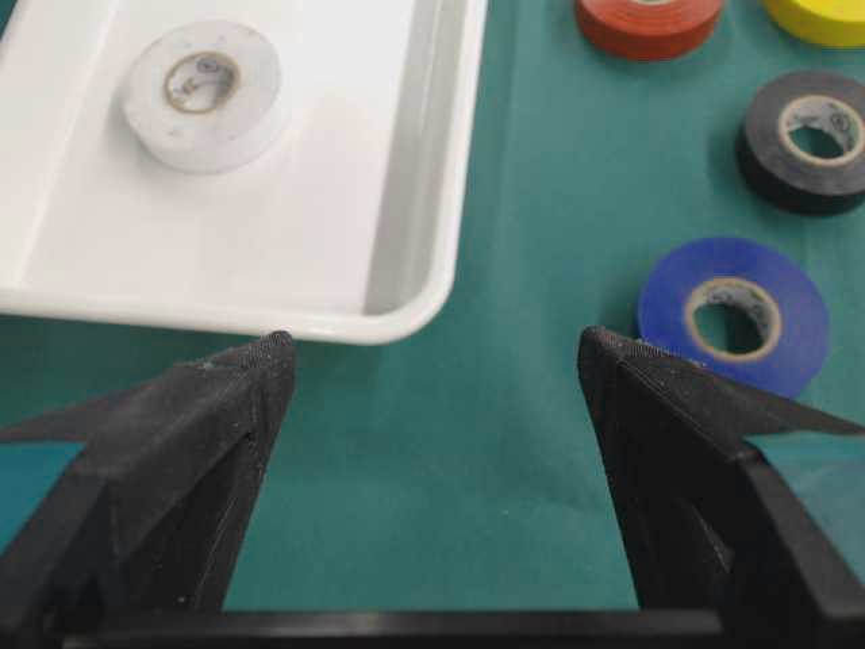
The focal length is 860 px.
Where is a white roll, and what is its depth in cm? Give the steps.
Pixel: (206, 98)
Edges: (126, 116), (283, 80)
Apparent size = √((283 - 126)² + (116 - 80)²) = 161 px
True size ≈ 7.3 cm
Depth = focal length · true size / apparent size = 860 · 7.3 / 161 = 39.0 cm
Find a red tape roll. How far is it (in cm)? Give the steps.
Pixel: (638, 30)
Edges: (581, 30), (712, 30)
Apparent size = 712 - 581 = 131 px
True size ≈ 6.2 cm
Depth = focal length · true size / apparent size = 860 · 6.2 / 131 = 40.7 cm
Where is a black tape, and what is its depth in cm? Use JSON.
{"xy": [800, 183], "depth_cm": 36.2}
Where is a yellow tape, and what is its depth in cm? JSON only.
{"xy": [833, 23], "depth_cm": 40.1}
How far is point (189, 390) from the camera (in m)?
0.12
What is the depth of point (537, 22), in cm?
43.0
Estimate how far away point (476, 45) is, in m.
0.38
